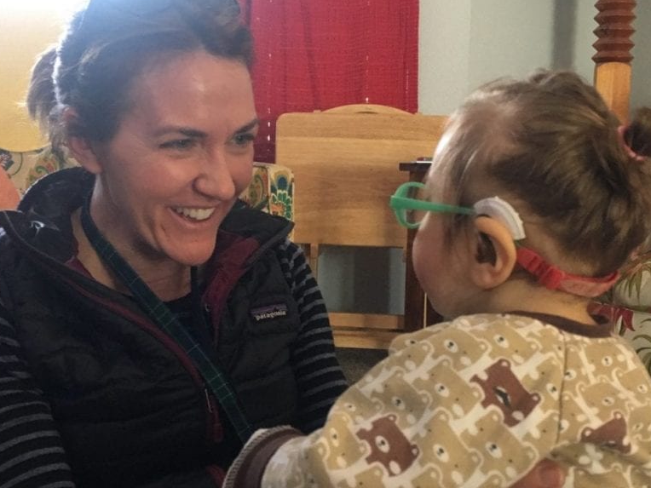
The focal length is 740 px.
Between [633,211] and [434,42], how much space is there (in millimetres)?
2215

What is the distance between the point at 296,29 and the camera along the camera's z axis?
101 inches

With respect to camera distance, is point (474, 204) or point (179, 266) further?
point (179, 266)

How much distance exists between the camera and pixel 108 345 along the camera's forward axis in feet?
2.72

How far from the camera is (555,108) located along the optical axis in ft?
2.28

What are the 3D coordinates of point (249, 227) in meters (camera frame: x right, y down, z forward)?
(-0.11, -0.02, 1.06)

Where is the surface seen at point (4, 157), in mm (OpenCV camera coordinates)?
(-745, -200, 1680)

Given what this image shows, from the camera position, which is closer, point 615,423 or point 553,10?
point 615,423

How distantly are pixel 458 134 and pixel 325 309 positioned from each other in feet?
1.48

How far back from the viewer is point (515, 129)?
690 millimetres

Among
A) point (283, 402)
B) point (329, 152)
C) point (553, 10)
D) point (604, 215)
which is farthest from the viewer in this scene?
point (553, 10)

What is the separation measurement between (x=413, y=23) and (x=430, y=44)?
0.55 feet

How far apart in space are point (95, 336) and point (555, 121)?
1.77ft

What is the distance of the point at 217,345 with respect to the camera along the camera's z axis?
927mm

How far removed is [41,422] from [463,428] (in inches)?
17.2

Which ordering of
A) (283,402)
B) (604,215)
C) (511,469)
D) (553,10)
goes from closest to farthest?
(511,469), (604,215), (283,402), (553,10)

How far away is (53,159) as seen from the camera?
159cm

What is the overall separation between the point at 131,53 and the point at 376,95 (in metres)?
1.84

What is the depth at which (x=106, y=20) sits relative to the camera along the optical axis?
2.97ft

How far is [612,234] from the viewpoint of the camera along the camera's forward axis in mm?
694

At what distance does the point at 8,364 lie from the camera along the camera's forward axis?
2.46ft

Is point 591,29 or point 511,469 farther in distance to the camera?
point 591,29

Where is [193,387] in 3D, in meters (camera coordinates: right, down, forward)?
(-0.16, 0.17, 0.86)
